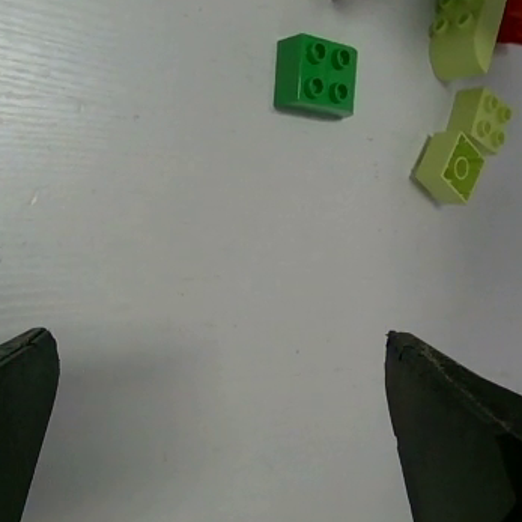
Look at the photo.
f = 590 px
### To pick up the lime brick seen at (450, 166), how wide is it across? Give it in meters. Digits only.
0.039

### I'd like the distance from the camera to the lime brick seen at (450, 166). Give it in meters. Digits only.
0.348

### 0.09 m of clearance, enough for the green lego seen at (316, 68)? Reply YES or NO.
YES

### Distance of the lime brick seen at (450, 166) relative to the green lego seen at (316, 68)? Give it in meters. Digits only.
0.115

